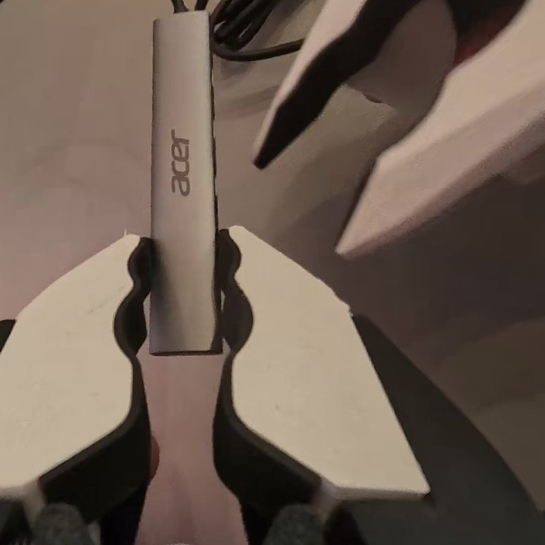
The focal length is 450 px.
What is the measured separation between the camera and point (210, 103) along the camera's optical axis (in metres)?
0.149

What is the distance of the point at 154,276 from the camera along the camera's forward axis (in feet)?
0.429

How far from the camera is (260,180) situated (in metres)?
0.244

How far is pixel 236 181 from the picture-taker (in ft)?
0.803

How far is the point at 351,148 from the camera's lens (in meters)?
0.242

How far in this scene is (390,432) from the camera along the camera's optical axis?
0.246 ft

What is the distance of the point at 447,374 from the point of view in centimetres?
23.6

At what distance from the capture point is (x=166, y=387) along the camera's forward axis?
9.53 inches

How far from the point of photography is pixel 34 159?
25.1 centimetres

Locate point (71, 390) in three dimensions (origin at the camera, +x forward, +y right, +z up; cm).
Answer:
(7.1, -3.4, -2.0)

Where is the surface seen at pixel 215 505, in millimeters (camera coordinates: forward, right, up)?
(238, -32, -123)
